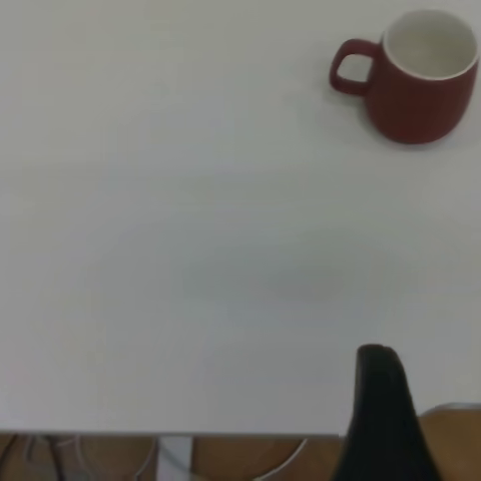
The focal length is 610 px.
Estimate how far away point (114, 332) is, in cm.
49.5
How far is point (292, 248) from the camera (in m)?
0.527
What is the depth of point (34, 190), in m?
0.552
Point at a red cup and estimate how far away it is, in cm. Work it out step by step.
Position in the image: (416, 92)
Edges: (370, 116), (460, 20)
Size in pixels = sqrt((460 - 370)^2 + (116 - 20)^2) = 132 px
Actual size: about 11.1 cm
Distance from the camera = focal length * actual size / size in pixels = 610 * 11.1 / 132 = 51.3 cm
